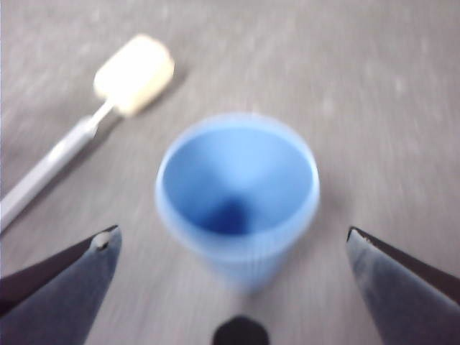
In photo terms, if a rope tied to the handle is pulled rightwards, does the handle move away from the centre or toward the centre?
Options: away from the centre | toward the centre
toward the centre
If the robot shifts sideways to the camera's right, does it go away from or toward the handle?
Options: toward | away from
away from
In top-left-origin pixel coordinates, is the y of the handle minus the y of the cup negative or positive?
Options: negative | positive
negative
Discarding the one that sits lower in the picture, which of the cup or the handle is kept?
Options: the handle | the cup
the handle
